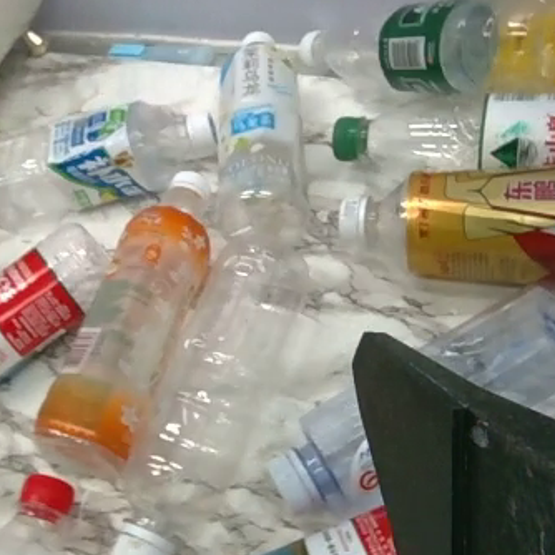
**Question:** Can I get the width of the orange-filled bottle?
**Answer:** 56mm

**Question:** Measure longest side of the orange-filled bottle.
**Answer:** 225mm

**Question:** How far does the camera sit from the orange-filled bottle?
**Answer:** 424mm

